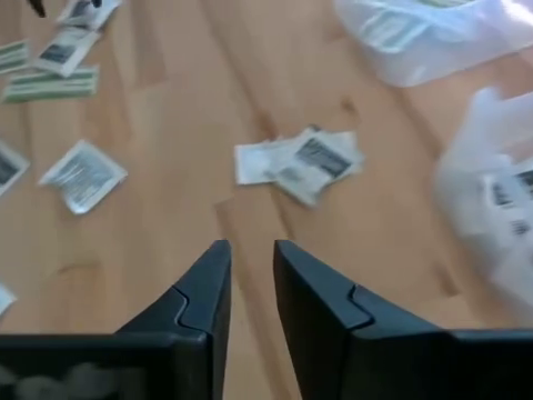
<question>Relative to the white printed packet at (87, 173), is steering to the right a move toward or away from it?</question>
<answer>Away from</answer>
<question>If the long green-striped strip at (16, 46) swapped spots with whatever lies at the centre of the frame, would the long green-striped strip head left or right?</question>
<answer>Right</answer>
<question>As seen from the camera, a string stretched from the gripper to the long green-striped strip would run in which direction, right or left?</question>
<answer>Left</answer>
